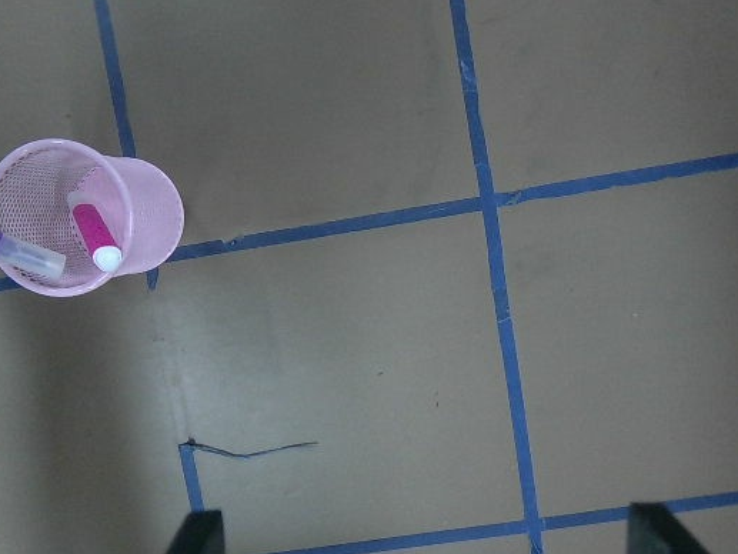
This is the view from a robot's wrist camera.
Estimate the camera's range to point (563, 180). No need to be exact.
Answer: 457 millimetres.
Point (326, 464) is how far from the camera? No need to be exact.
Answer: 489 millimetres.
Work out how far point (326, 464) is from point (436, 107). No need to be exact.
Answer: 268 millimetres.
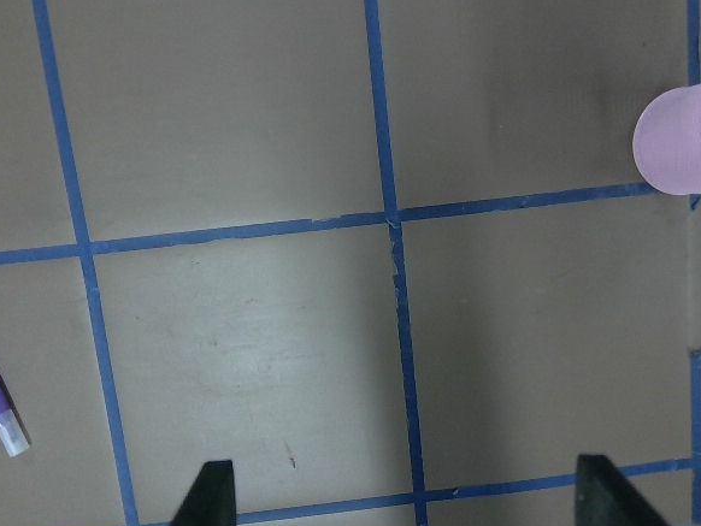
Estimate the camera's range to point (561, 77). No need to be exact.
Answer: 425 millimetres.
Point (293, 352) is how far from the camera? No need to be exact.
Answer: 450 millimetres.
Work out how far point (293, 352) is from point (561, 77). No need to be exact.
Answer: 298 millimetres.
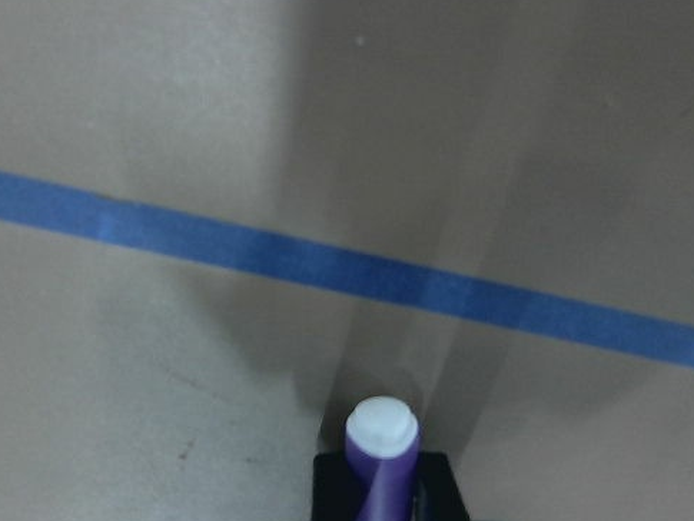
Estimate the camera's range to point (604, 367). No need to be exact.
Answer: 148 millimetres.
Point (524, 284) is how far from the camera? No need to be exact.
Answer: 137 millimetres.
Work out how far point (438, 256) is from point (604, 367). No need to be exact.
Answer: 48 millimetres.
